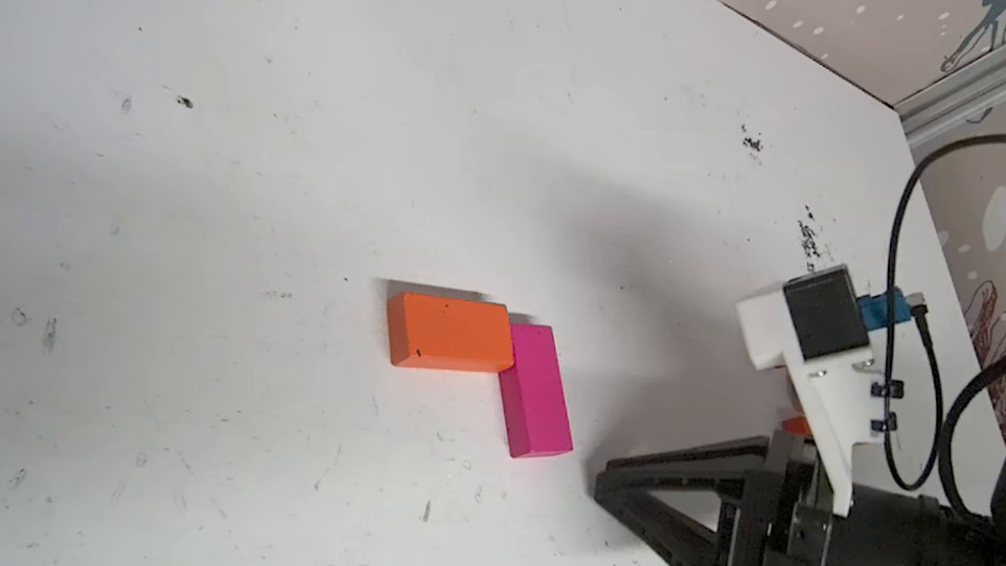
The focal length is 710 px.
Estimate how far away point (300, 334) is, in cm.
29.4
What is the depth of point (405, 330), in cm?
30.8
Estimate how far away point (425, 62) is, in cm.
39.1
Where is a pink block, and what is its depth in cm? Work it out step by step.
Location: (535, 397)
Opposite edges: (523, 324), (542, 455)
Size in pixels = √((542 − 523)² + (455 − 324)²) = 132 px
Actual size ≈ 6.0 cm
Distance from the camera = focal length × actual size / size in pixels = 710 × 6.0 / 132 = 32.3 cm
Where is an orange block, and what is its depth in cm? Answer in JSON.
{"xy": [444, 332], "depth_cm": 31.8}
